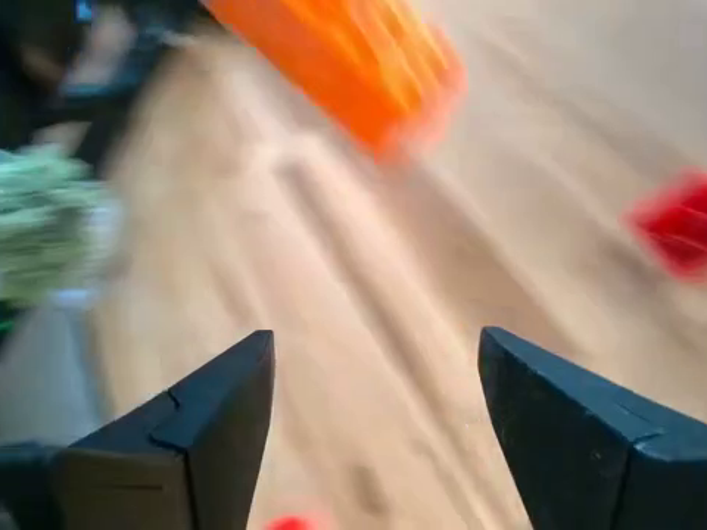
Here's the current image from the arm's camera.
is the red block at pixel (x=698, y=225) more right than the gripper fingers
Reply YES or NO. YES
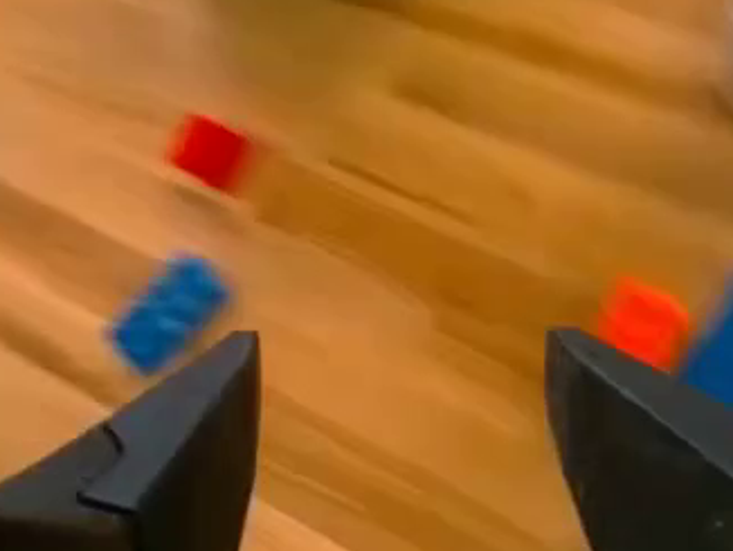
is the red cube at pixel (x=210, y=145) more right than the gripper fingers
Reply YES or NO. NO
